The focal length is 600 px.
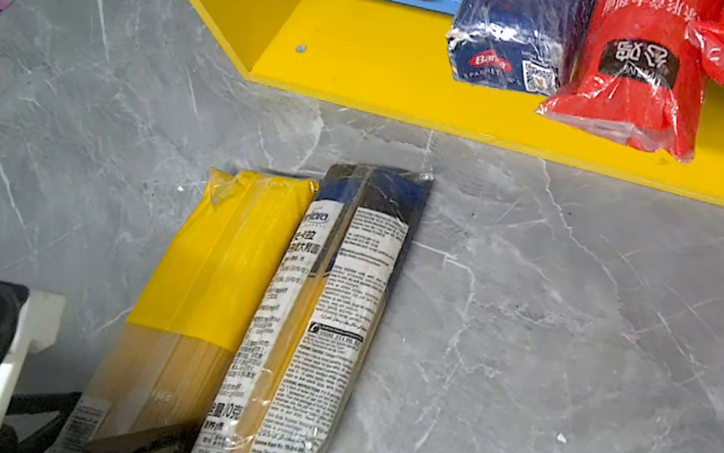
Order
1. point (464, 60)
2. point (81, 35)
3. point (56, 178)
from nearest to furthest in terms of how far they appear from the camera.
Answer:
point (464, 60) → point (56, 178) → point (81, 35)

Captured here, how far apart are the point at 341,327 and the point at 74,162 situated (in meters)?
0.31

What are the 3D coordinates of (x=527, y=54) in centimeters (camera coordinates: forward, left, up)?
(28.9, -8.2, 8.1)

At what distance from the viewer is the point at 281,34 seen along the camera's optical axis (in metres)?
0.60

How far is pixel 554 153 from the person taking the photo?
17.72 inches

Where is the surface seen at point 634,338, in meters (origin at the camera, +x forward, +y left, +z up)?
(0.373, -0.182, -0.073)

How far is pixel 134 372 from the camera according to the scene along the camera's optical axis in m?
0.46

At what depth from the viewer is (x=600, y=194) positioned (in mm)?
430

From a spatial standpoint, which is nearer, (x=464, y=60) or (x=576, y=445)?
(x=464, y=60)

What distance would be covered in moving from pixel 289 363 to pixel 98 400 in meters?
0.12

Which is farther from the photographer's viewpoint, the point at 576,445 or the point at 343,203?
the point at 343,203

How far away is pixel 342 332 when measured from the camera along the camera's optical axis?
421 millimetres

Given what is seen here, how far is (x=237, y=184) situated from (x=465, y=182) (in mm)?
174

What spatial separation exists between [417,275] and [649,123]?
0.23 m

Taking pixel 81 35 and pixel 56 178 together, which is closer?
pixel 56 178

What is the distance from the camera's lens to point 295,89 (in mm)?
571

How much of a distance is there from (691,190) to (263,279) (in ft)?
1.04

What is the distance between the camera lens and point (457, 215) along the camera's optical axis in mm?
464

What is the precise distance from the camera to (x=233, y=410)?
1.346 feet

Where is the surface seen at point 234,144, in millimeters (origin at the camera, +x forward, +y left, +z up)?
(569, 97, 66)

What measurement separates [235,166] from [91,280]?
12.6cm

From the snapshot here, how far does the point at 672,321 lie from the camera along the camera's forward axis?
14.49 inches

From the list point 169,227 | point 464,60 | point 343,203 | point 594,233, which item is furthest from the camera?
point 169,227
